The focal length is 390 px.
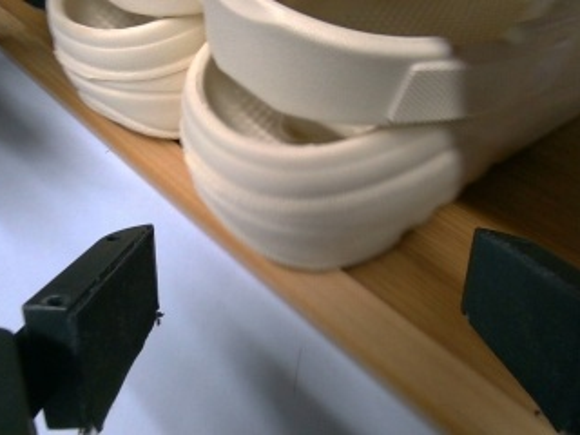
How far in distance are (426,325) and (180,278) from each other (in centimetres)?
8.9

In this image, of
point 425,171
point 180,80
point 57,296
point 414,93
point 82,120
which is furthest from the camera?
point 82,120

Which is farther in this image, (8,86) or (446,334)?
(8,86)

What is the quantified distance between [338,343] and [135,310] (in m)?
0.072

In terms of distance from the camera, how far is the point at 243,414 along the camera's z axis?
0.402 ft

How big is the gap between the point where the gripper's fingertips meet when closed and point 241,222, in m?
0.027

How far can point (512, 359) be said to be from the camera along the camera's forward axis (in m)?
0.080

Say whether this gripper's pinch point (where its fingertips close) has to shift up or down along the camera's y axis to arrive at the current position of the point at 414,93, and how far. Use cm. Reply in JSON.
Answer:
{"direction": "up", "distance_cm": 3.8}

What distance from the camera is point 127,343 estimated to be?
0.079 m

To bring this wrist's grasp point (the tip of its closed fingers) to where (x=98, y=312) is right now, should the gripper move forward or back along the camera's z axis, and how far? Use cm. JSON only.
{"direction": "back", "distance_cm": 4.6}

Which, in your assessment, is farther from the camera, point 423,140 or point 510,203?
point 510,203

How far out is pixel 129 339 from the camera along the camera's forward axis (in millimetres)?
79

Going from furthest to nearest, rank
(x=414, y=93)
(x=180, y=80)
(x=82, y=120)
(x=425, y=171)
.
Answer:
1. (x=82, y=120)
2. (x=180, y=80)
3. (x=425, y=171)
4. (x=414, y=93)

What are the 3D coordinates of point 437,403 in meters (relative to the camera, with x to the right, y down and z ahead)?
(0.043, 0.055, 0.117)

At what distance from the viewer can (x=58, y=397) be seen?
0.062 meters

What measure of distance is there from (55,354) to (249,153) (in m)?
0.070

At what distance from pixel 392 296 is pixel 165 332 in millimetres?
80

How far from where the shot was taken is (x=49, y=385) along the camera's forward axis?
0.062m

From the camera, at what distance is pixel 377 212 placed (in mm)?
124

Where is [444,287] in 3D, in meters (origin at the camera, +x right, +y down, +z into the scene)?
(0.054, 0.024, 0.140)

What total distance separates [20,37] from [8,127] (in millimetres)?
68

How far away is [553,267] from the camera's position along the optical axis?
0.075 m

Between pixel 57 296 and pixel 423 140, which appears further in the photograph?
pixel 423 140

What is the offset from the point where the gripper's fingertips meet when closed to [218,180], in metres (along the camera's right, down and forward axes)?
(-0.026, -0.020, 0.011)

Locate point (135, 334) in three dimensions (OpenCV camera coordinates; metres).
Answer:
(-0.033, 0.025, 0.082)

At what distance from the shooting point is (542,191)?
0.528ft

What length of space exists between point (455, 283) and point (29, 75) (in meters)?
0.238
